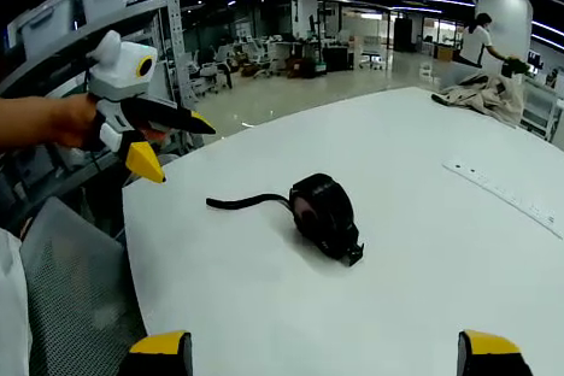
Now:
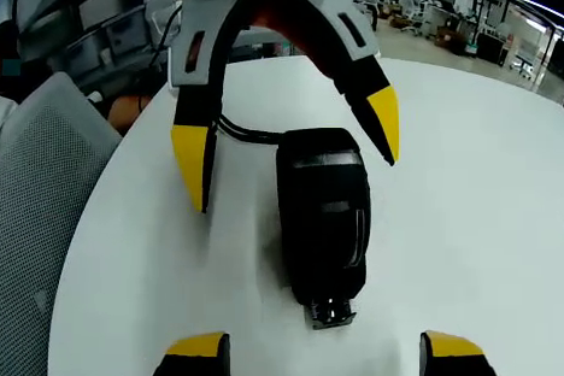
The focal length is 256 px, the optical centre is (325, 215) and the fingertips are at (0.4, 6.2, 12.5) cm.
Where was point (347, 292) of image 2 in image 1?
[355, 240]
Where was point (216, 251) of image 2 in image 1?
[264, 267]
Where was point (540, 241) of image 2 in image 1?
[429, 185]
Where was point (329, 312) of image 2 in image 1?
[352, 253]
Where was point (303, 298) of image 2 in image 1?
[336, 257]
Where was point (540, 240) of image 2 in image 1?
[428, 184]
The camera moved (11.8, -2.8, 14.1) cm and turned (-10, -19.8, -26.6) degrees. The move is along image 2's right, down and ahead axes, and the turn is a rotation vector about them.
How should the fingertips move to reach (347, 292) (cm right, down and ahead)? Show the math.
In image 1: (355, 240)
Lens distortion: small
With the camera's turn undone = (355, 240) rotated by (10, 19.8, 26.6) degrees = (443, 230)
Shift in x = 443 - 347 = 96 px
Pixels from centre = 443 - 325 = 118 px
Depth = (focal length × move right - pixels from centre × move ahead) / shift = (256 × 11.8 - 118 × 14.1) / 96 = (3020.8 - 1663.8) / 96 = 1357 / 96 = 14.1 cm
Right of the camera = (x - centre x) × depth / focal length = (347 - 325) × 14.1 / 256 = 1.2 cm
Down from the camera = (y - centre y) × depth / focal length = (292 - 215) × 14.1 / 256 = 4.2 cm
From the fingertips = (right, down, depth) - fingertips = (1.2, 4.2, 14.1) - (0.4, 6.2, 12.5) = (0.8, -2.0, 1.6) cm
Would closing now pinch that exact spot? no
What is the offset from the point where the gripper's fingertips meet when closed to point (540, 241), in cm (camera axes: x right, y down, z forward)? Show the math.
In image 1: (429, 185)
Lens distortion: too large to triangulate
Depth ≈ 19.5 cm
Right of the camera ≈ 22.3 cm
Down from the camera ≈ 2.7 cm
From the fingertips = (right, down, depth) - fingertips = (22.3, 2.7, 19.5) - (0.4, 6.2, 12.5) = (21.9, -3.5, 7.0) cm
Would closing now pinch that exact spot? no
